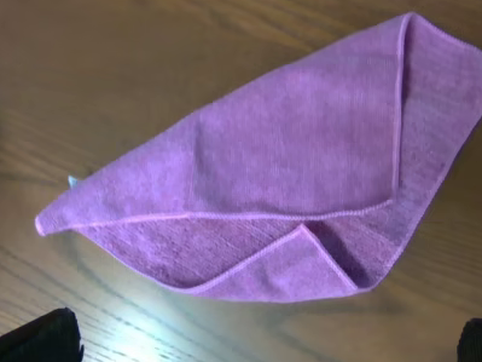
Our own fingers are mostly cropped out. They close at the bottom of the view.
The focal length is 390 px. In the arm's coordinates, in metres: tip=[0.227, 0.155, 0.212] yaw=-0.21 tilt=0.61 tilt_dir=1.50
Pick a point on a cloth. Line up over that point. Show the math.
Cloth: at (261, 208)
Going straight down, the gripper lands at: (294, 297)
Gap right in the image ≈ -0.027 m
Gap up in the image ≈ 0.069 m
Image right, in the arm's axes = (cos(yaw), sin(yaw)) = (cos(-0.21), sin(-0.21)) = (0.978, -0.208)
Image up, in the arm's axes = (-sin(yaw), cos(yaw)) = (0.208, 0.978)
Move = gap right * image right + gap up * image up = -0.027 * (0.978, -0.208) + 0.069 * (0.208, 0.978) = (-0.012, 0.073) m
New position = tip + move = (0.227, 0.155) + (-0.012, 0.073) = (0.215, 0.228) m
Length of the move = sqrt((-0.012)^2 + 0.073^2) = 0.074 m
Already lined up (within 0.02 m)? 0.074 >= 0.02, so no
